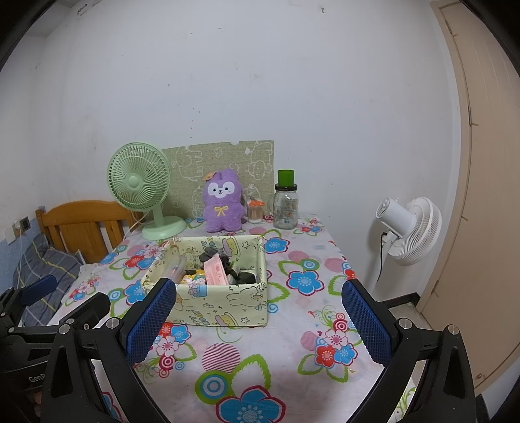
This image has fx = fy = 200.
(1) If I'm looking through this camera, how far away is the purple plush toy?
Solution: About 0.633 metres.
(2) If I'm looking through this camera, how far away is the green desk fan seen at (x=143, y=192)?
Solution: About 0.508 metres.
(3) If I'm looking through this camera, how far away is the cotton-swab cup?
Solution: About 0.687 metres.
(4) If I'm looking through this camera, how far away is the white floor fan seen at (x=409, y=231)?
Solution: About 0.598 metres.
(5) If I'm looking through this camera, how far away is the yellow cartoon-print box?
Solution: About 0.279 metres.
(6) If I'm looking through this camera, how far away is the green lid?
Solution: About 0.593 metres.
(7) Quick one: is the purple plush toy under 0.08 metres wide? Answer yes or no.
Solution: No.
